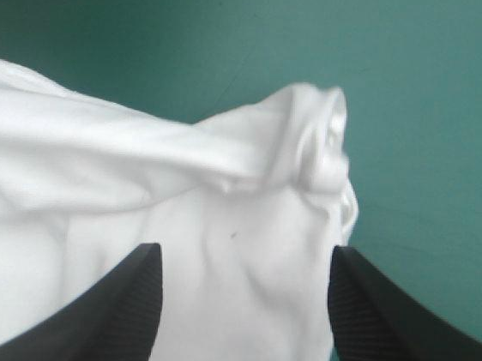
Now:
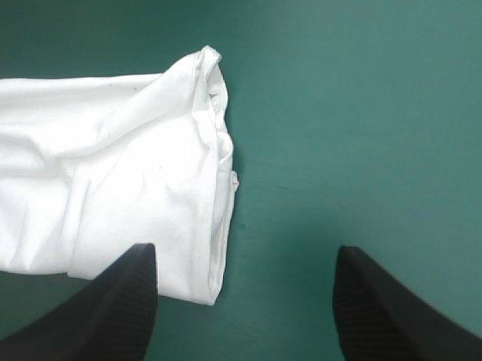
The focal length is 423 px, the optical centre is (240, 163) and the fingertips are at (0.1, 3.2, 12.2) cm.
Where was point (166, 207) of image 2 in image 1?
[251, 309]
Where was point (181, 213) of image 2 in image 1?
[278, 323]
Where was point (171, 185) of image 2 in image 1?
[260, 273]
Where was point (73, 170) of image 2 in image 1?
[65, 222]
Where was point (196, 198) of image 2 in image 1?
[307, 304]
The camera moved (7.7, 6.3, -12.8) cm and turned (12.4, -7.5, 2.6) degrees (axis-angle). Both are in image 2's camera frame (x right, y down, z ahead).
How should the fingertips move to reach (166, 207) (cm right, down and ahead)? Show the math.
Same point in image 1: (251, 309)
Lens distortion: small
With the camera's turn undone = (251, 309) rotated by (-12.4, 7.5, -2.6) degrees = (321, 423)
Parallax in y = 423 − 207 = 216 px
Pixels from centre = 423 − 163 = 260 px
Depth = (focal length × move down − pixels from centre × move ahead) / parallax = (423 × 6.3 − 260 × (-12.8)) / 216 = (2664.9 − (-3328)) / 216 = 5992.9 / 216 = 27.7 cm
Right of the camera = (x − centre x) × depth / focal length = (166 − 240) × 27.7 / 423 = -4.8 cm
Down from the camera = (y − centre y) × depth / focal length = (207 − 163) × 27.7 / 423 = 2.9 cm
From the fingertips = (right, down, depth) − fingertips = (-4.8, 2.9, 27.7) − (0.1, 3.2, 12.2) = (-4.9, -0.3, 15.5) cm
If I closed now, would that point be between the fingertips? no
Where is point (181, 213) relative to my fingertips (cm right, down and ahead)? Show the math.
Same point in image 1: (278, 323)
Lens distortion: small
With the camera's turn undone = (278, 323) rotated by (-12.4, 7.5, -2.6) degrees = (354, 441)
Parallax in y = 441 − 213 = 228 px
Pixels from centre = 441 − 163 = 278 px
Depth = (focal length × move down − pixels from centre × move ahead) / parallax = (423 × 6.3 − 278 × (-12.8)) / 228 = (2664.9 − (-3558.4)) / 228 = 6223.3 / 228 = 27.3 cm
Right of the camera = (x − centre x) × depth / focal length = (181 − 240) × 27.3 / 423 = -3.8 cm
Down from the camera = (y − centre y) × depth / focal length = (213 − 163) × 27.3 / 423 = 3.2 cm
From the fingertips = (right, down, depth) − fingertips = (-3.8, 3.2, 27.3) − (0.1, 3.2, 12.2) = (-3.9, 0.0, 15.1) cm
If I closed now, would that point be between the fingertips? no
